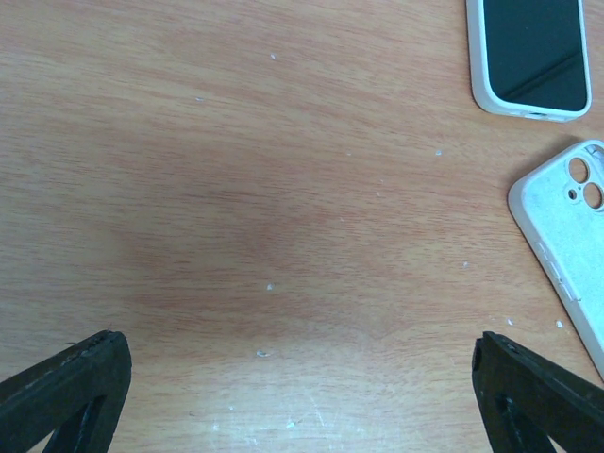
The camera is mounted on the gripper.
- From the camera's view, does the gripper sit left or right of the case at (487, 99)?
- left
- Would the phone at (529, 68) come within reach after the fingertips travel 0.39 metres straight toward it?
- yes
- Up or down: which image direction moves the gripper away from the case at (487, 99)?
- down
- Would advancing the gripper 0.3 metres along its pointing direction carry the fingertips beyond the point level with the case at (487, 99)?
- yes
